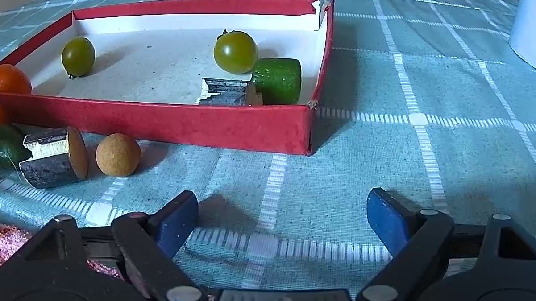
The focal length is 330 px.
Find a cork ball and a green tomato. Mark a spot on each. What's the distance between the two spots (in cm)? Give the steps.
Cork ball: pixel (118, 153), depth ≈ 16.9 cm
Green tomato: pixel (235, 48), depth ≈ 25.2 cm
Difference across the image ≈ 9.1 cm
Depth difference = 25.2 − 16.9 = 8.3 cm
Straight-line distance = √(difference across the image² + depth difference²) = √(9.1² + 8.3²) = 12.3 cm
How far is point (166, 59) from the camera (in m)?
0.29
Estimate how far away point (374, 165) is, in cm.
18.6
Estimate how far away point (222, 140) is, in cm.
19.1
